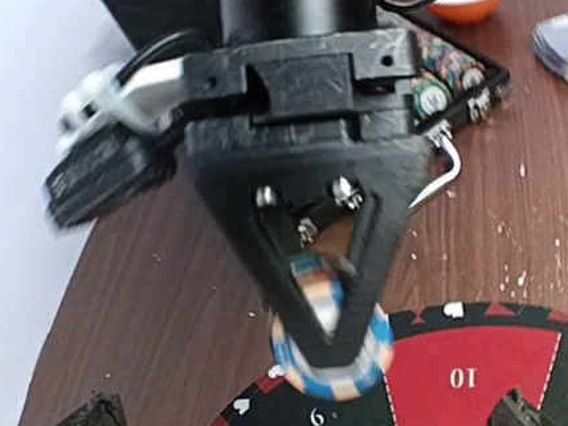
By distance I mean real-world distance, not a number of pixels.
[INFO] point <379, 205> ↔ point <103, 299> distance: 44.4cm
[INFO] depth of point <21, 208>: 48.4cm
[INFO] point <436, 78> camera distance: 40.4cm
[INFO] point <80, 13> z distance from camera: 54.5cm
[INFO] point <501, 236> vs point <379, 205> closest: point <379, 205>
[INFO] point <417, 345> depth from viewpoint: 31.2cm
[INFO] point <103, 299> camera depth: 48.6cm
